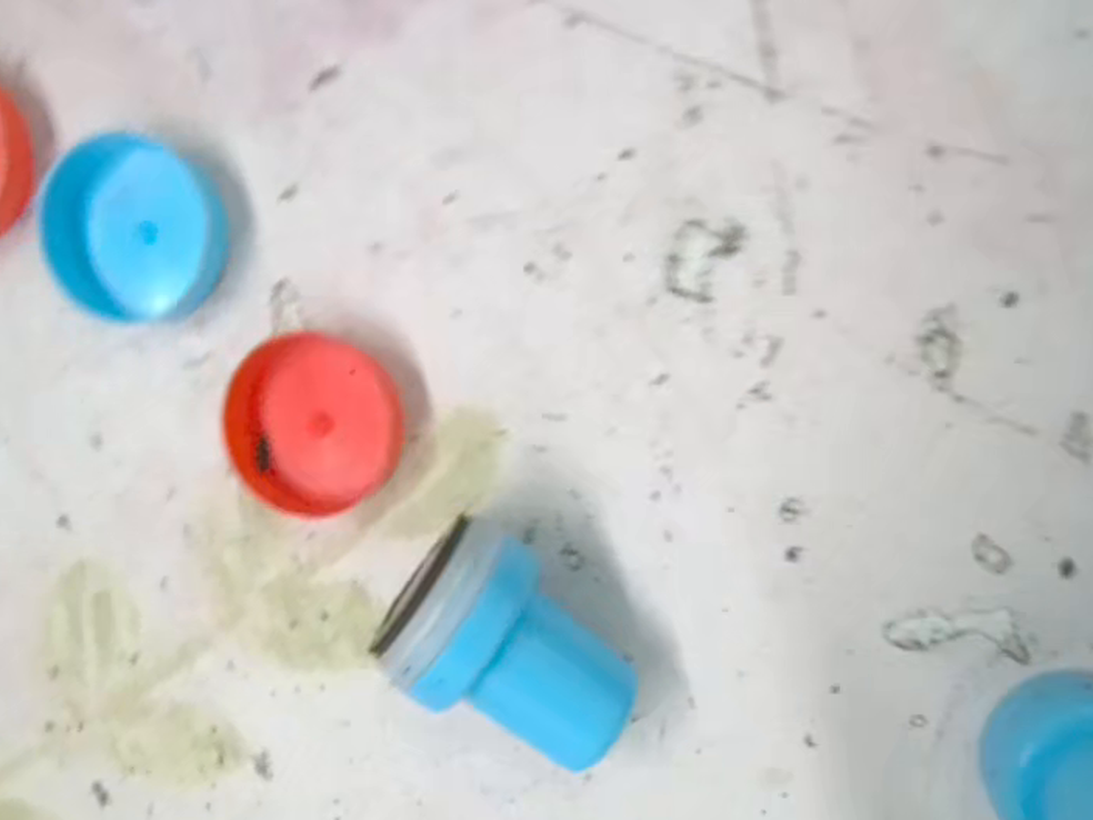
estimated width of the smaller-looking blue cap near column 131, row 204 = 30 mm.
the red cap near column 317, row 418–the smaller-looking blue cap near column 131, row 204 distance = 42 mm.
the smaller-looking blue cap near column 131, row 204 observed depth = 160 mm.
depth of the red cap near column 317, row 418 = 162 mm.
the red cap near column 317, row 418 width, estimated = 28 mm.
